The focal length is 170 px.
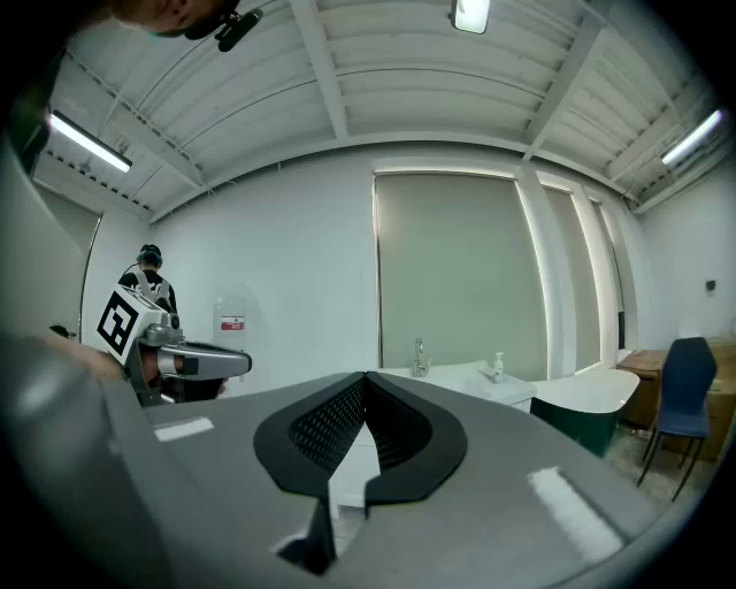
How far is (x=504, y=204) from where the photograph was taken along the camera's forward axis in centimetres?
139.3

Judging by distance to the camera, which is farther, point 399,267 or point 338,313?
point 399,267

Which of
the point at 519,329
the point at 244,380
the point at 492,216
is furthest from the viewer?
the point at 492,216

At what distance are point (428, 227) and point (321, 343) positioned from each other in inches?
49.72

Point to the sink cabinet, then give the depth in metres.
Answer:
(460, 379), 0.939 metres

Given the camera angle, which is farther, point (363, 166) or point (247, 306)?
point (363, 166)

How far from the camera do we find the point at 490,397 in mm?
655

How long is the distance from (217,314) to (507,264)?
93.21 inches

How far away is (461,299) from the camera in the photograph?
1275 millimetres

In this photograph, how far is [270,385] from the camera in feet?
3.734

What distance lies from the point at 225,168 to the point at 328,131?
1292 mm

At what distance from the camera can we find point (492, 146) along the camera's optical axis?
1.310 meters

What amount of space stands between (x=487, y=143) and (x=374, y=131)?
109.4 cm

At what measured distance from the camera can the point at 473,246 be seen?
4.401 feet

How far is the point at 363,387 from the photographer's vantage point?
0.104m

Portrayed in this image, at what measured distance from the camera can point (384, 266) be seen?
1373 mm

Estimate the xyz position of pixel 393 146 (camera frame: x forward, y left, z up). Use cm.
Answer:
(141.0, -23.3, 139.1)

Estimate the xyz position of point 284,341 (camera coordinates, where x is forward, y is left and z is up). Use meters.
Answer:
(1.189, 0.636, -0.388)
